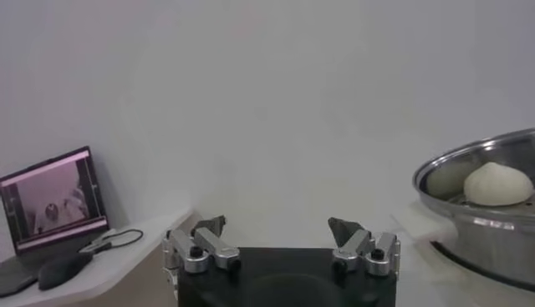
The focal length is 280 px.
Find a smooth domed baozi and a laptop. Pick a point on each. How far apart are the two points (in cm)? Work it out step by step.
Smooth domed baozi: at (498, 185), depth ≈ 37.6 cm
Laptop: at (51, 198), depth ≈ 78.7 cm
Difference across the image ≈ 95.0 cm
Depth difference = 78.7 - 37.6 = 41.1 cm
Straight-line distance = sqrt(difference across the image^2 + depth difference^2) = sqrt(95.0^2 + 41.1^2) = 103.5 cm
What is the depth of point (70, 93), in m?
0.780
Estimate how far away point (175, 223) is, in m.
0.675
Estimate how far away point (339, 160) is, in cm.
66.9
